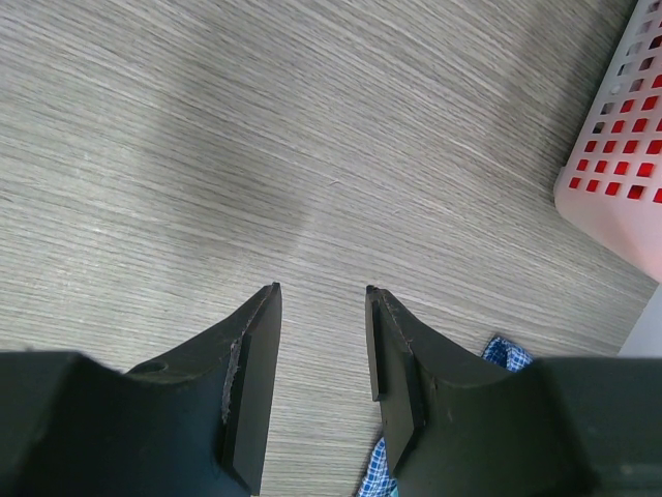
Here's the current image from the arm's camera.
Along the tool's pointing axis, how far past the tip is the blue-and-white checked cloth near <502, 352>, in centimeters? 3.8 centimeters.
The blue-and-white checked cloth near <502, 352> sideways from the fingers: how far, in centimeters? Right 11.6 centimeters.
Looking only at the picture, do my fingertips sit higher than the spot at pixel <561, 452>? Yes.
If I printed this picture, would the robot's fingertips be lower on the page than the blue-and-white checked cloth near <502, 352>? No.
